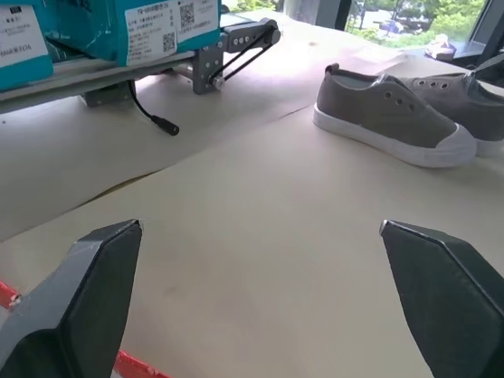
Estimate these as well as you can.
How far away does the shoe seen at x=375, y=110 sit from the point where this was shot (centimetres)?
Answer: Approx. 35.8 cm.
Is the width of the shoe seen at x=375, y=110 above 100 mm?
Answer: No.
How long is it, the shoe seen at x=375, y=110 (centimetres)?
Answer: Approx. 16.6 cm.
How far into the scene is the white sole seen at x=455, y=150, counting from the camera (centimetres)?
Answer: Approx. 33.9 cm.
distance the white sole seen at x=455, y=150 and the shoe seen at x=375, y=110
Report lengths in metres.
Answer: Approx. 0.085 m.
